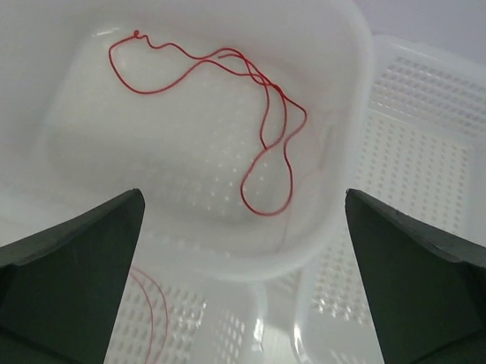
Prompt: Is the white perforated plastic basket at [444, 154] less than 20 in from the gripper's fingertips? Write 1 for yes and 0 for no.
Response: 1

